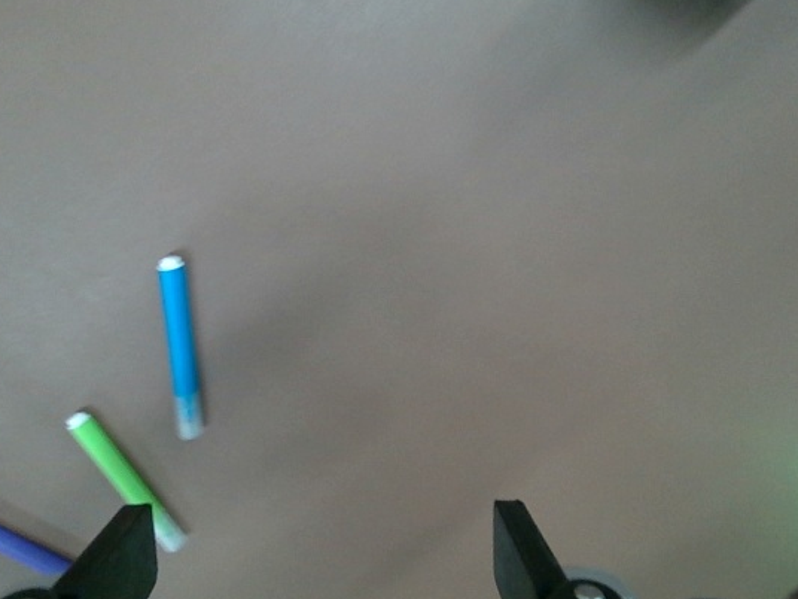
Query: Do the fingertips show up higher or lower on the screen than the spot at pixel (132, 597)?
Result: The fingertips are higher in the frame.
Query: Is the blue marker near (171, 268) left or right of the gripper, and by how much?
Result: The left/right gap between the gripper fingers and the blue marker near (171, 268) measures 10.8 centimetres to the left.
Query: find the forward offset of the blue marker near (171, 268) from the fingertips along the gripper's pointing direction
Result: In the gripper's forward direction, the gap from the tips to the blue marker near (171, 268) measures 21.2 centimetres.
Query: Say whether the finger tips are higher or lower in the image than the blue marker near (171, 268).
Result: The finger tips are lower in the image.
